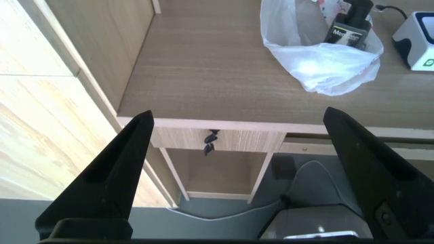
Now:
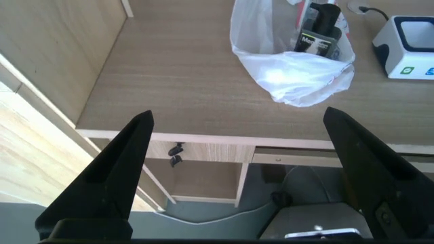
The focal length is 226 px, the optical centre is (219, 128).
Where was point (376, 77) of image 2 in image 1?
[399, 69]
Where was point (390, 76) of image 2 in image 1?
[413, 68]
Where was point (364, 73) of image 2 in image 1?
[387, 66]
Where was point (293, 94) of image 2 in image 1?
[325, 84]
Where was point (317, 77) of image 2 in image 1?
[349, 67]
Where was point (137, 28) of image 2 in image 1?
[165, 23]
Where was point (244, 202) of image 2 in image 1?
[257, 198]
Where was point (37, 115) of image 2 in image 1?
[88, 101]
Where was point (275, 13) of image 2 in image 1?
[298, 10]
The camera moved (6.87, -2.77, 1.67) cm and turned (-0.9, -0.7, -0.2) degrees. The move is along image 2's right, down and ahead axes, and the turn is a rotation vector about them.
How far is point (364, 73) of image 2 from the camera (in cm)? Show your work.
Same point in image 1: (387, 66)
Lens distortion: small
Without the rotation = (387, 66) rotated by (0.9, 0.7, 0.2) degrees = (392, 62)
Parallax in x = 392 - 364 = 28 px
Pixels from centre = 392 - 219 = 173 px
Depth = (focal length * move right - pixels from centre * move ahead) / parallax = (226 * 6.87 - 173 * 1.67) / 28 = (1552.62 - 288.91) / 28 = 1263.71 / 28 = 45.1 cm
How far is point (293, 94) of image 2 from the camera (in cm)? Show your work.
Same point in image 1: (325, 84)
Lens distortion: small
Without the rotation = (325, 84) rotated by (0.9, 0.7, 0.2) degrees = (329, 80)
Parallax in x = 329 - 293 = 36 px
Pixels from centre = 329 - 219 = 110 px
Depth = (focal length * move right - pixels from centre * move ahead) / parallax = (226 * 6.87 - 110 * 1.67) / 36 = (1552.62 - 183.7) / 36 = 1368.92 / 36 = 38.0 cm
